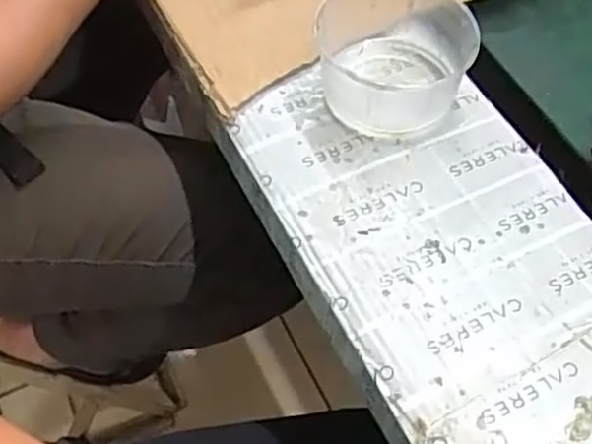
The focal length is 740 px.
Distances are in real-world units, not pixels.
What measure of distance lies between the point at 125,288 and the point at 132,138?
0.445 ft

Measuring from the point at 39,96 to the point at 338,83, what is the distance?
1.258 ft

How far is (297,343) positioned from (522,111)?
0.722m

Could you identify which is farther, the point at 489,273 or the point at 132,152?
the point at 132,152

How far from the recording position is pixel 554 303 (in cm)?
47.2

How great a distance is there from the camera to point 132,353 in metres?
0.817

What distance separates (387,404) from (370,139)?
205 mm

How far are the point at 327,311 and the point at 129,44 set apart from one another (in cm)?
38.9

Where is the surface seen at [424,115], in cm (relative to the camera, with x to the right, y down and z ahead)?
(9.3, -7.8, 53.4)

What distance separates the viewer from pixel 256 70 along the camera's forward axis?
0.607 m

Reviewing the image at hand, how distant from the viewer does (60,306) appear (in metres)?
0.703

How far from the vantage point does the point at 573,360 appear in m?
0.446

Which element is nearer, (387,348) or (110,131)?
(387,348)

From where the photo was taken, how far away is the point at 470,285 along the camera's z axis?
18.88 inches

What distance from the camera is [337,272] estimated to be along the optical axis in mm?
490

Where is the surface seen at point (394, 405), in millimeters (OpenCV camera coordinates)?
(59, 110, 439)

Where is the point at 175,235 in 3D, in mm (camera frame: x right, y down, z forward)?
(-101, 12, 644)

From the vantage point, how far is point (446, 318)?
466mm

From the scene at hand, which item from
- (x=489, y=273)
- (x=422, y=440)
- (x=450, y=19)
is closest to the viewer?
(x=422, y=440)

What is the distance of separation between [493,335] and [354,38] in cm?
28.7

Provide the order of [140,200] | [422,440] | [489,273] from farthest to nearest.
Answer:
[140,200] > [489,273] > [422,440]

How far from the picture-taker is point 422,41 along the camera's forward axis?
597 millimetres

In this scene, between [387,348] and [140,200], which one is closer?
[387,348]
